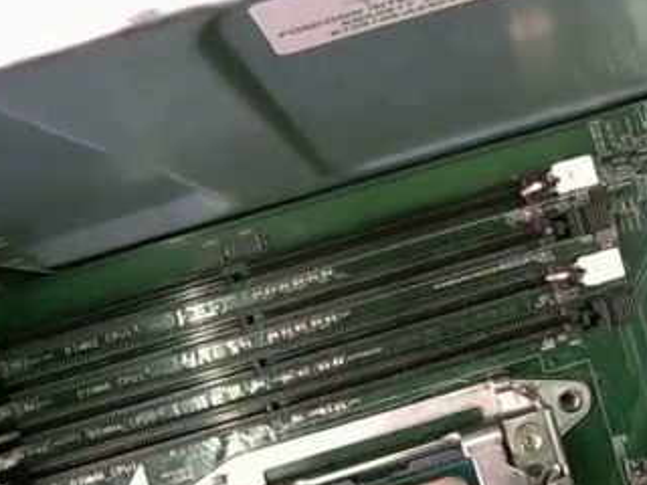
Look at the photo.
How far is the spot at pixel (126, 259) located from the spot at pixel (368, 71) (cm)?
Approx. 11 centimetres.
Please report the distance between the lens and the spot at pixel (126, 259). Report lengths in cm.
Approx. 19 centimetres.
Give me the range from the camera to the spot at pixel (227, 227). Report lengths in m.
Approx. 0.19 metres.
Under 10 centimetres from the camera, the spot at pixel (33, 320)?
No.
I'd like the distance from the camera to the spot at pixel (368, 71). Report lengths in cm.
Approx. 10 centimetres.
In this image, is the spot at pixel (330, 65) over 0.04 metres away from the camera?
Yes.
